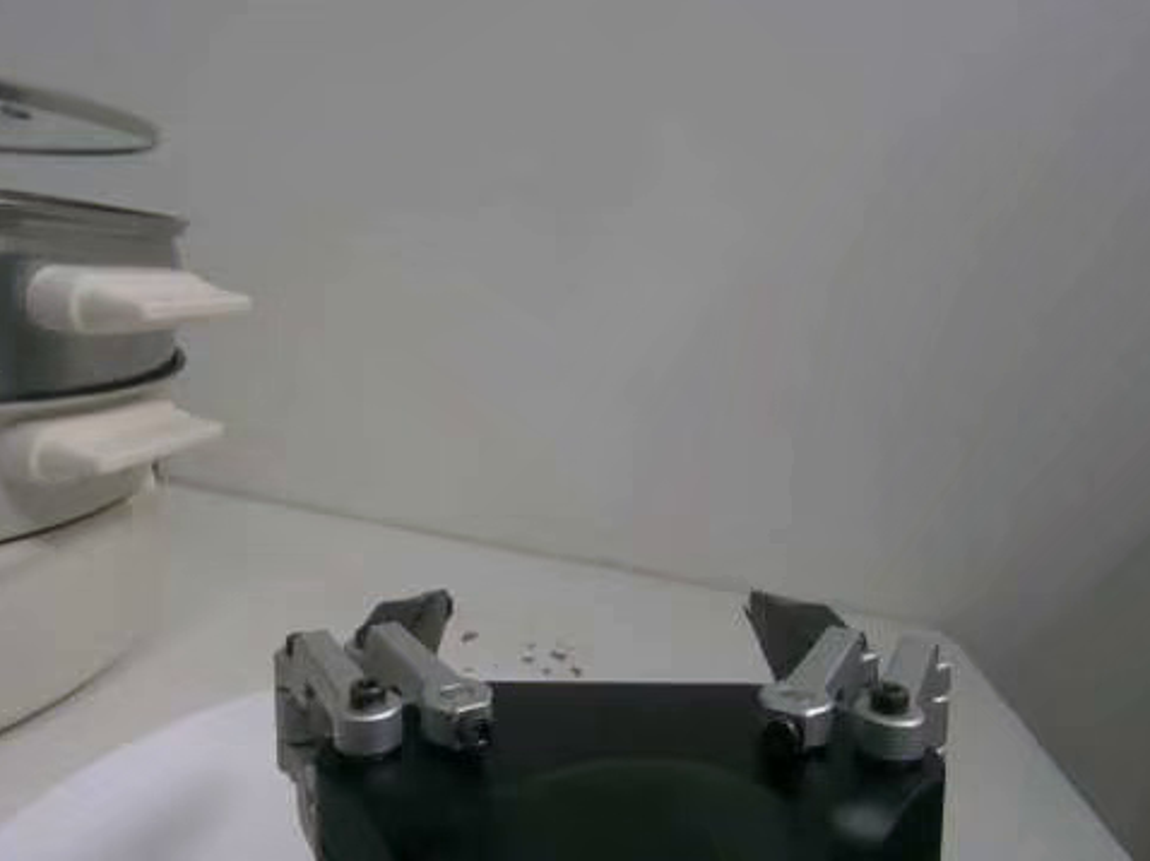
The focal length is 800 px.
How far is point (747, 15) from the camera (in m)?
0.537
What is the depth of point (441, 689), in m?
0.153
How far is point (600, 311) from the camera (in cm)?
58.8
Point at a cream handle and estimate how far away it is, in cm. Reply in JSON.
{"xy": [87, 299], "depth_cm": 29.1}
